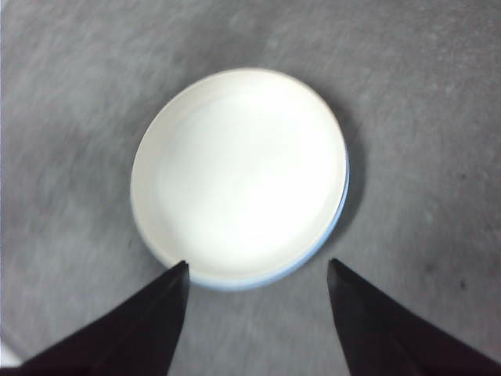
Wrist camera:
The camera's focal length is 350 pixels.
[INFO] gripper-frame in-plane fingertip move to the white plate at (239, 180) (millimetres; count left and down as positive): [18, 46]
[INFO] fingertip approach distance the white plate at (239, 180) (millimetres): 217
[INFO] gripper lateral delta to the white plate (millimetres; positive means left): 18
